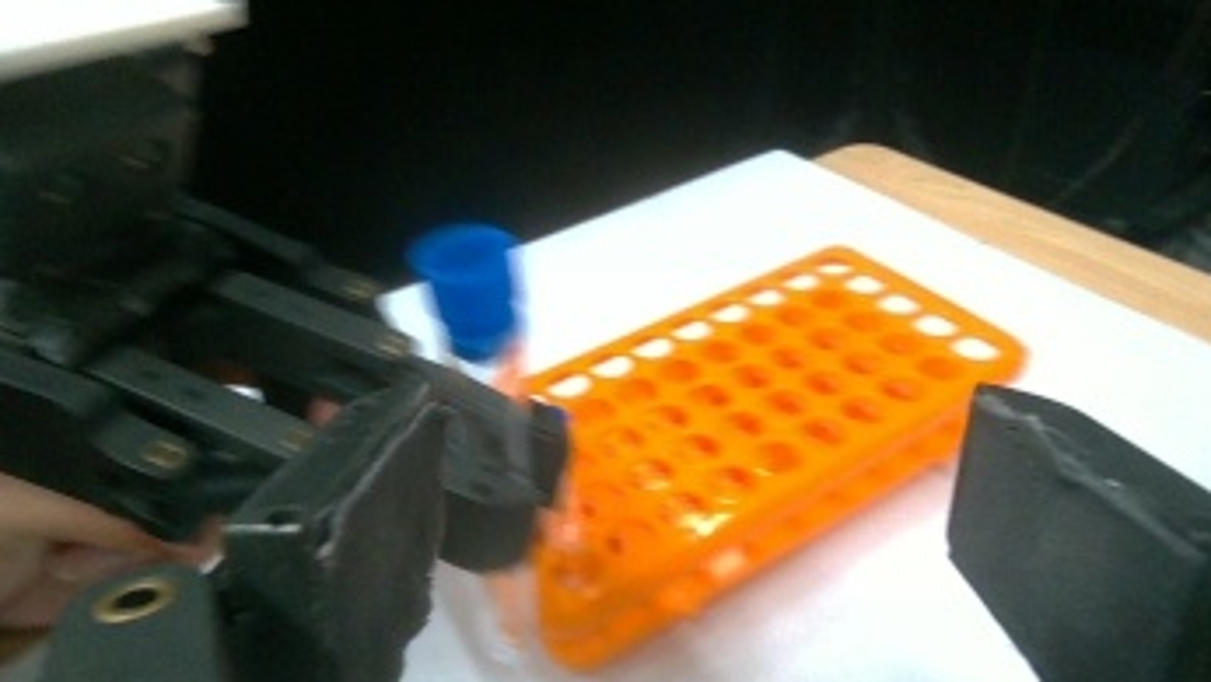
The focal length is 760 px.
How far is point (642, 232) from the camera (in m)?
0.543
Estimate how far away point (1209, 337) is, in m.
0.425
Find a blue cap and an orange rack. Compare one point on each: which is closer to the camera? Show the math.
Blue cap: pixel (460, 253), depth: about 12.4 cm
Orange rack: pixel (775, 403), depth: about 32.5 cm
Compare the depths: 12.4 < 32.5
Closer to the camera: blue cap
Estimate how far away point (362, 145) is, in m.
1.023
